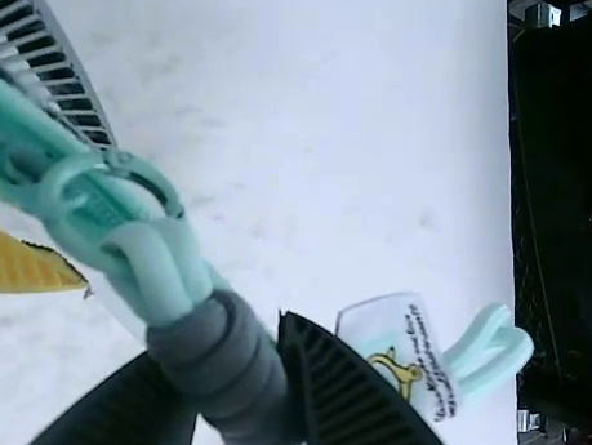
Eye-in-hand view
What is the distance between the camera and pixel (403, 165)? 0.380 m
What is the distance between the camera and pixel (308, 108)? 0.344 m
What is the distance between the camera and pixel (381, 427)? 0.096 m
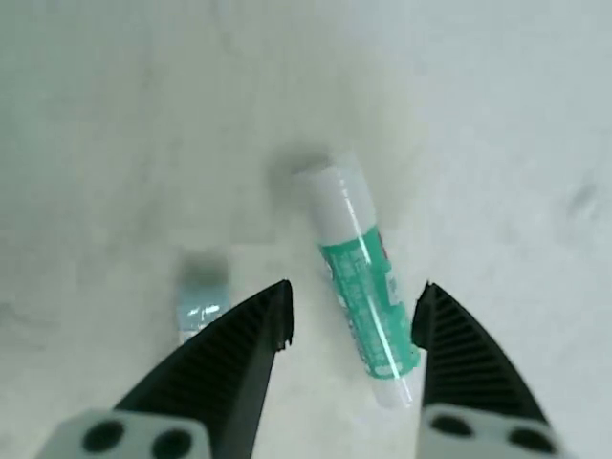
What is the distance between the camera and the small block located at (203, 308)? 0.127 m
What is the distance between the camera and pixel (215, 84)? 0.131 m
What is the distance between the camera and the glue stick located at (349, 240)? 0.128 m
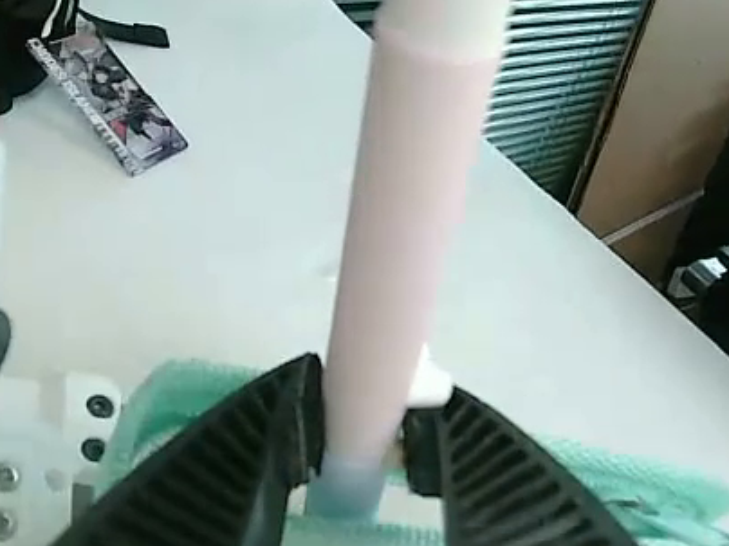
What is the distance between the camera and the pale pen located at (424, 145)? 0.099 m
What is the distance between the camera and pixel (24, 91)? 0.503 m
What is the distance between the camera and pixel (260, 467)? 0.108 m
